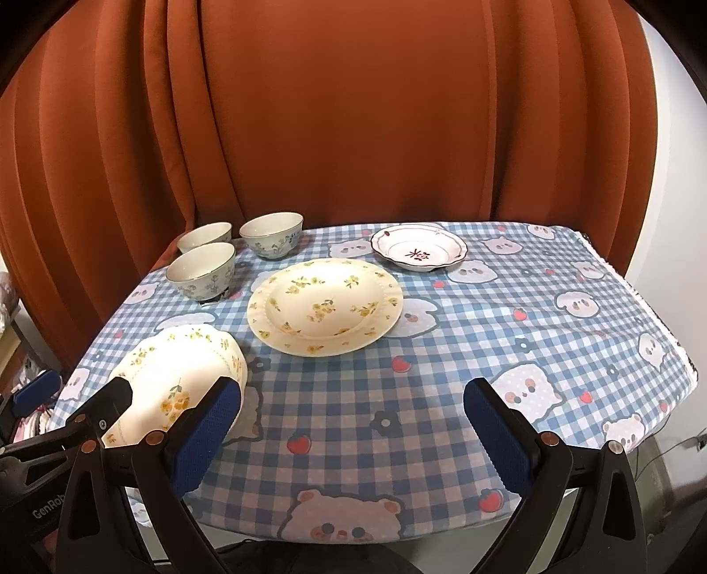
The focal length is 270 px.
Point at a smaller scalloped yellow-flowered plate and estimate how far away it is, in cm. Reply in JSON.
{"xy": [317, 307], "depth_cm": 37.6}
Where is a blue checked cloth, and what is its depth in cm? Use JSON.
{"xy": [362, 445], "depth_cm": 22.4}
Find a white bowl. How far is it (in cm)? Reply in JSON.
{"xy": [271, 236], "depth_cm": 44.1}
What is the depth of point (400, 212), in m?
0.60
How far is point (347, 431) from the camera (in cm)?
23.7
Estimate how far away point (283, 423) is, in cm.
24.5
